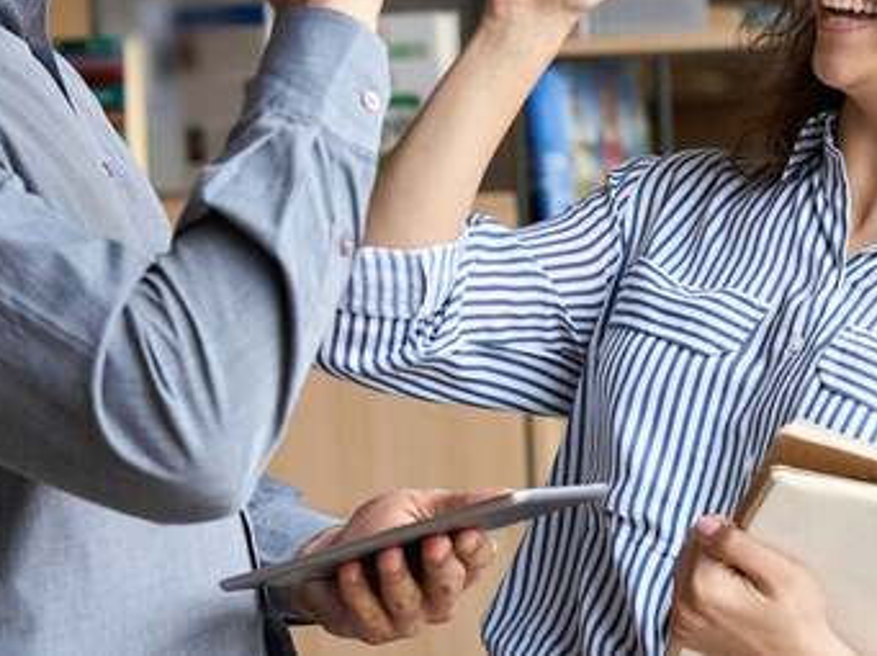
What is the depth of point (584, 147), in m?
2.986
